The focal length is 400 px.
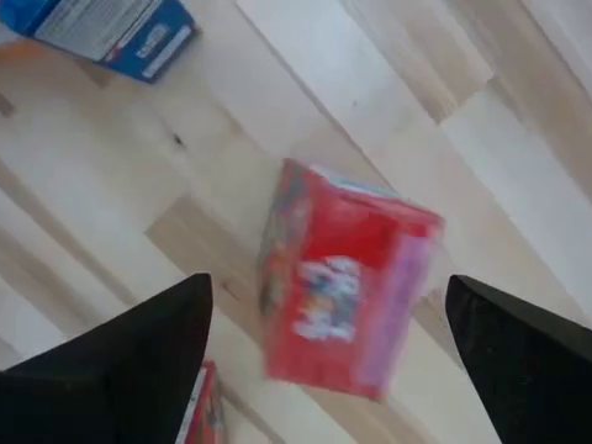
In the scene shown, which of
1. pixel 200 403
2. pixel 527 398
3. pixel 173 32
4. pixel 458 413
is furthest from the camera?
pixel 458 413

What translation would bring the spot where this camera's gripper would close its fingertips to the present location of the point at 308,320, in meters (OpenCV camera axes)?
(-0.006, 0.007, -0.002)

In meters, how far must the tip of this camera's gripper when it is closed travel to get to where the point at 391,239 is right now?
0.022

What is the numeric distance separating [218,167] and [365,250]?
14.9 cm

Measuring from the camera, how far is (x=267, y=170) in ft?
0.767

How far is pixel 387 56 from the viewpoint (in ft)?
0.732

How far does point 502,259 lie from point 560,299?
4.9 centimetres

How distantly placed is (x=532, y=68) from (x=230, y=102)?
17.2cm

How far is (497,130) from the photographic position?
232 mm

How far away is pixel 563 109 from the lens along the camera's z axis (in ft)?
0.757

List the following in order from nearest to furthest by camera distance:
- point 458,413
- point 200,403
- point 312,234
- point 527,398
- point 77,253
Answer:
point 527,398 < point 312,234 < point 200,403 < point 77,253 < point 458,413

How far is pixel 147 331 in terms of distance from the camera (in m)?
0.069

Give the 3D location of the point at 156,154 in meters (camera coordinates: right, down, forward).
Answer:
(-0.082, -0.039, 0.231)

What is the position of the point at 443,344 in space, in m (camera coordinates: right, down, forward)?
(0.096, 0.080, 0.260)

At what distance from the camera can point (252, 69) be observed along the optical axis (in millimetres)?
223

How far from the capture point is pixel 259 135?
9.05 inches

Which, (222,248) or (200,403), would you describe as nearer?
(200,403)

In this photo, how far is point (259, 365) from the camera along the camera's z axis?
259 millimetres

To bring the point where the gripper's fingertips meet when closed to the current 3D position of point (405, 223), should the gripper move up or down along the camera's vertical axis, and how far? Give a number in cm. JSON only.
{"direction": "up", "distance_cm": 1.8}

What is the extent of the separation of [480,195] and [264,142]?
0.133 meters

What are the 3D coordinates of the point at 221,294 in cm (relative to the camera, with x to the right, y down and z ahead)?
(-4.7, 4.5, 24.8)

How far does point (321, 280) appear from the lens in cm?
10.5

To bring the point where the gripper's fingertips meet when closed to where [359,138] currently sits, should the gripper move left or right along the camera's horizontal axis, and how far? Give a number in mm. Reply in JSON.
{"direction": "right", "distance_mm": 28}

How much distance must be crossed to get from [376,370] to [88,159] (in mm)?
202

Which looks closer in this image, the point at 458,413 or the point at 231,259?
the point at 231,259

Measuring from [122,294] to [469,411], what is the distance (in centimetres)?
24.2

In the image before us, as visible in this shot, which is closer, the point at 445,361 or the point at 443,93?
the point at 443,93
